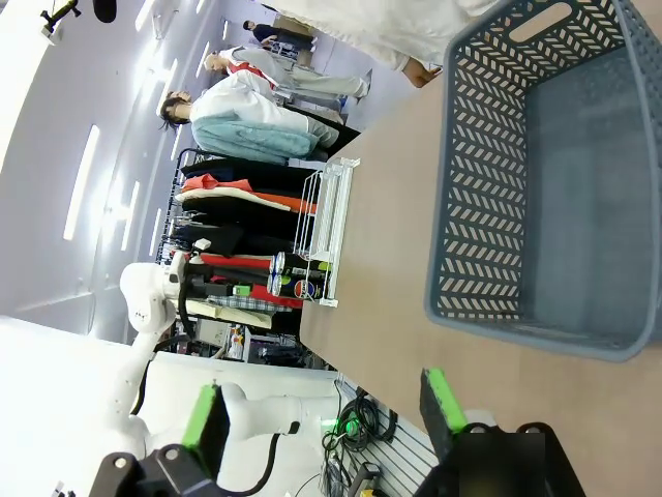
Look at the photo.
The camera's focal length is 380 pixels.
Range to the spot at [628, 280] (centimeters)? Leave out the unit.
24.1

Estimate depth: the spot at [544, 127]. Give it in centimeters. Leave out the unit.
34.8

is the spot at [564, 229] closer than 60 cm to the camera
Yep

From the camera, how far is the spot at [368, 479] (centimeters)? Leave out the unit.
68.8

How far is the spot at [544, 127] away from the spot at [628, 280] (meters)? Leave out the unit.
0.194

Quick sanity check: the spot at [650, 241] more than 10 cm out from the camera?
Yep

